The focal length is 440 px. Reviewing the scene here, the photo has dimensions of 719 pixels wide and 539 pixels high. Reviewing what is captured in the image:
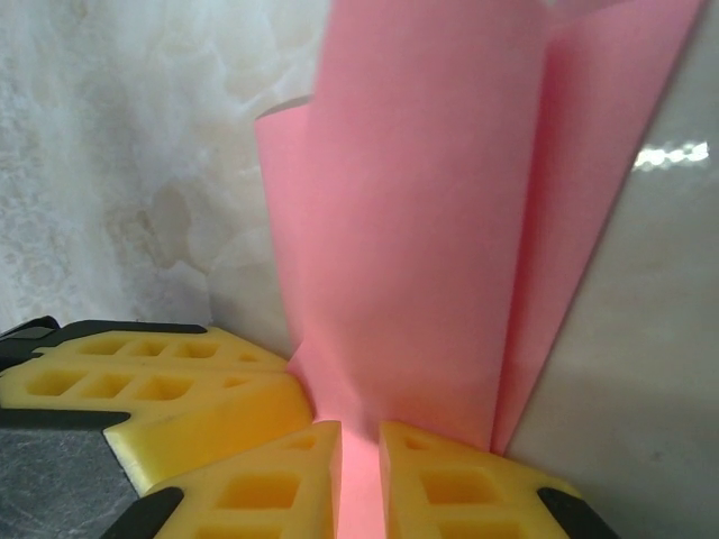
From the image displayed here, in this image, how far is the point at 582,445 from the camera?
6.3 cm

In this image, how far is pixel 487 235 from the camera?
6.4cm

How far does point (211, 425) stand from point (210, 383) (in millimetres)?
13

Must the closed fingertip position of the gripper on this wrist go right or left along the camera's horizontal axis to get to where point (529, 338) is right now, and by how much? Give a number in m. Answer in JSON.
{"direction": "right", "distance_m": 0.024}

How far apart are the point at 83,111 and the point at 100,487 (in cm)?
14.2

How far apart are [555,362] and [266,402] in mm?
62

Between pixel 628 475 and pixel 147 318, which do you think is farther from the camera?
pixel 147 318

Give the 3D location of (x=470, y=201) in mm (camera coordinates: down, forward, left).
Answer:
(-11, 65, -16)

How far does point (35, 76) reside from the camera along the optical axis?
0.189 metres

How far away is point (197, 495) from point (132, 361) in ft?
0.184

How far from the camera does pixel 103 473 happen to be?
76mm

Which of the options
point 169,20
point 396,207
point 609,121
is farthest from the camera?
point 169,20

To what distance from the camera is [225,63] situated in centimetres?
9.7

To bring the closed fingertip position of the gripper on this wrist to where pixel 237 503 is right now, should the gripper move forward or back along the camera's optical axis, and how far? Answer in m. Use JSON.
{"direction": "back", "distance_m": 0.025}

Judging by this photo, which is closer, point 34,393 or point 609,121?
point 609,121

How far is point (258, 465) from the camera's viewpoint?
0.230 ft

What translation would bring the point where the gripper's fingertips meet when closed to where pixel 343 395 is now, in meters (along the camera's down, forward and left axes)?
(-0.009, 0.003, 0.004)

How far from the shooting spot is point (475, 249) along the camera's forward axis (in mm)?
66

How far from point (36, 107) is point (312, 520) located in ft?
0.747

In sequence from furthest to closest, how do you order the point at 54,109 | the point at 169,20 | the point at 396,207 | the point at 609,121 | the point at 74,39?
1. the point at 54,109
2. the point at 74,39
3. the point at 169,20
4. the point at 396,207
5. the point at 609,121

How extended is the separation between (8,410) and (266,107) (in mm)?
78

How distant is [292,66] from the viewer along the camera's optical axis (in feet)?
0.273

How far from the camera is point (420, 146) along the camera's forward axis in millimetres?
68

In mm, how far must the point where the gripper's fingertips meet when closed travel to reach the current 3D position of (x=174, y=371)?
46

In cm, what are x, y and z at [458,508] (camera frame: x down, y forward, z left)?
(3.1, 5.9, -1.3)

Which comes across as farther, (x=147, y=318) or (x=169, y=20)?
(x=147, y=318)

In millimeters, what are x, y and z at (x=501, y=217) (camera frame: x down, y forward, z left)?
(-8, 62, -20)
